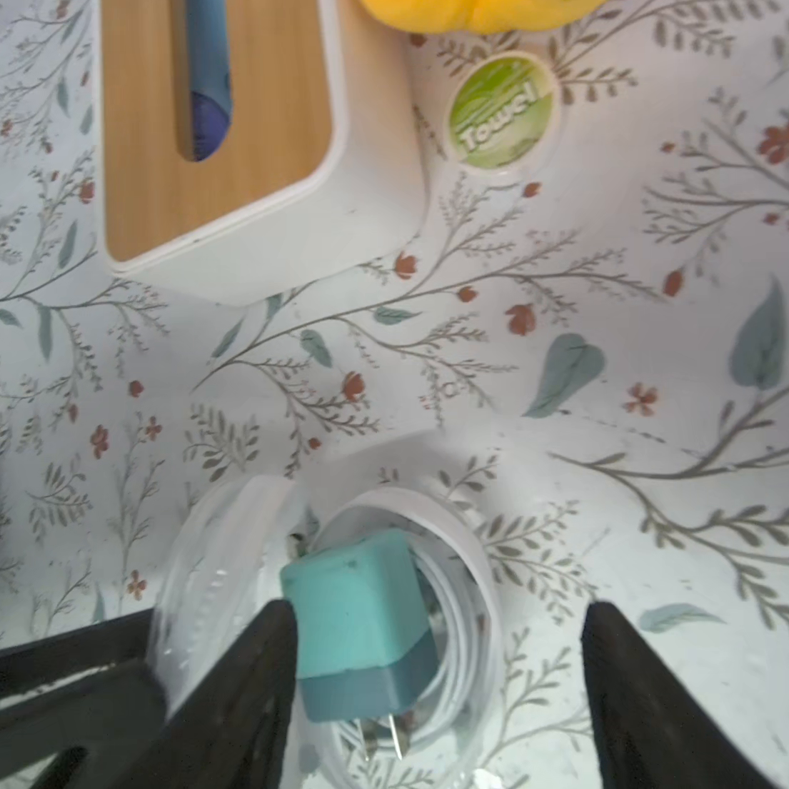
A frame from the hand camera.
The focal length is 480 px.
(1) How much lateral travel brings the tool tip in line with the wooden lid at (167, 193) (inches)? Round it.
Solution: 4 left
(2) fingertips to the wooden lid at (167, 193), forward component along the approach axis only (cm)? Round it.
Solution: 13
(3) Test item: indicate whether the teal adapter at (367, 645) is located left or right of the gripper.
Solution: left
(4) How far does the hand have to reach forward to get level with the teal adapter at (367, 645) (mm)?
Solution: 25
